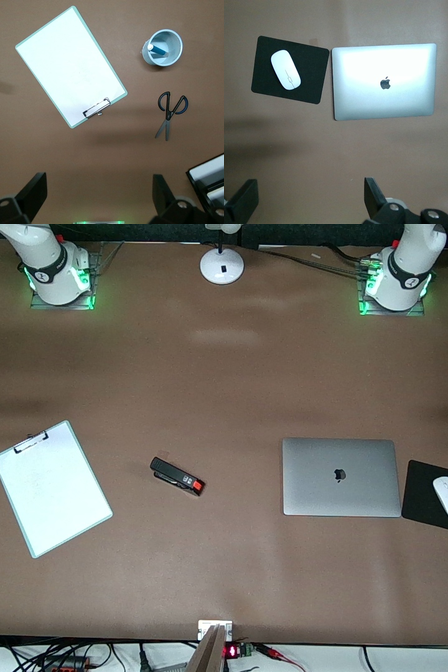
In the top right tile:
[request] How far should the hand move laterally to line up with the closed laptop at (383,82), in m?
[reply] Right: 0.185 meters
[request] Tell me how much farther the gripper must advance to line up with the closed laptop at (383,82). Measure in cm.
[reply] 37.6 centimeters
